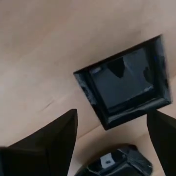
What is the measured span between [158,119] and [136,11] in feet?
0.240

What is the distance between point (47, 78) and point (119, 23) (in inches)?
2.62

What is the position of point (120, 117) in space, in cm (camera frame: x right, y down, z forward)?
(2.9, 2.7, 14.0)

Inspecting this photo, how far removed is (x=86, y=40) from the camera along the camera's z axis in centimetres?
11.3

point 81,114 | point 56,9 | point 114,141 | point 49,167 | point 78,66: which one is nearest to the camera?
point 49,167

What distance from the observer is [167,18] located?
0.363 feet

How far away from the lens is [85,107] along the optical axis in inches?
5.64

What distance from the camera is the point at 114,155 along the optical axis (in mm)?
151

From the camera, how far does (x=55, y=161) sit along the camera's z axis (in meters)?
0.067

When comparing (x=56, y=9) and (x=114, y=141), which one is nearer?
(x=56, y=9)

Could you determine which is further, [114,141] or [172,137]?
[114,141]

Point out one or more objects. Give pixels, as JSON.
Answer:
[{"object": "small square black plate", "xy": [127, 88]}]

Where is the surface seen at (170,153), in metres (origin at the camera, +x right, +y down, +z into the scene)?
(0.041, 0.032, 0.074)

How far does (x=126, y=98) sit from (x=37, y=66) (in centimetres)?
7.4

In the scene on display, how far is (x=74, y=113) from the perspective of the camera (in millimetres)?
96

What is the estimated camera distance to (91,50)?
117 millimetres

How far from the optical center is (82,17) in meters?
0.104
